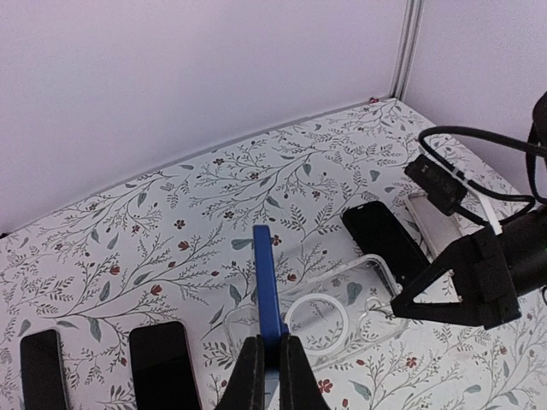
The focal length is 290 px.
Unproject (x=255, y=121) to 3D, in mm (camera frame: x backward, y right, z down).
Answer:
(-571, -32, -160)

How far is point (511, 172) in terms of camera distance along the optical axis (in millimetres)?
480

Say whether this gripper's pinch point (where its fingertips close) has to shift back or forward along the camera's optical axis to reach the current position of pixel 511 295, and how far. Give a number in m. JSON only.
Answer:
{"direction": "forward", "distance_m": 0.039}

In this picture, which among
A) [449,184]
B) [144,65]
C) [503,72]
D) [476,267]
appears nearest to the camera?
[476,267]

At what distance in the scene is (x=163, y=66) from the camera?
0.404 metres

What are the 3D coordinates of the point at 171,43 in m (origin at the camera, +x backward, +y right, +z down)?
(-0.386, -0.153, -0.242)

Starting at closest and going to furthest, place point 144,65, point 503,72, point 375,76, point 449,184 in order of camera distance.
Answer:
point 449,184
point 144,65
point 503,72
point 375,76

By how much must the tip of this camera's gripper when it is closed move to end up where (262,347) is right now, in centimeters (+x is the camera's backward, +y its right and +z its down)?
(0.9, -0.3, -0.5)

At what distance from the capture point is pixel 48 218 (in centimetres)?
42.1

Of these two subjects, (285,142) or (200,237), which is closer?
(200,237)

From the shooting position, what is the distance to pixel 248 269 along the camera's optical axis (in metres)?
0.365

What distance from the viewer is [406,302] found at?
0.698 ft

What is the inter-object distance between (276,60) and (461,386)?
582mm

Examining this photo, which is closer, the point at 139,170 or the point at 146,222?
the point at 146,222

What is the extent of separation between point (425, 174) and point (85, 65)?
0.449 meters

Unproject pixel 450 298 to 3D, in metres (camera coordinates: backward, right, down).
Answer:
(-0.323, 0.239, 0.129)

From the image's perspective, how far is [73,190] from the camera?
44.8 cm

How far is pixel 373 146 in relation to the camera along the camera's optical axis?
537 millimetres

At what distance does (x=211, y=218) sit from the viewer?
1.384 ft

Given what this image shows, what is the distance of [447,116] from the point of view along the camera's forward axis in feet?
2.017

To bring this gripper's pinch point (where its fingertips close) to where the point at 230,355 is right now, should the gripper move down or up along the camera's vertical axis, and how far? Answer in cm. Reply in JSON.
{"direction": "down", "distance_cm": 11.8}

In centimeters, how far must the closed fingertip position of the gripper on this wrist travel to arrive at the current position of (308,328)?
24.0

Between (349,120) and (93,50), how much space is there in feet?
1.658

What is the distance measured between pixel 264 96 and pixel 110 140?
0.973 feet

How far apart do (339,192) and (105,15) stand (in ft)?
1.460

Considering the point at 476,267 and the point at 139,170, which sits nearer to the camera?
the point at 476,267

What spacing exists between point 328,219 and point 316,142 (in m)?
0.187
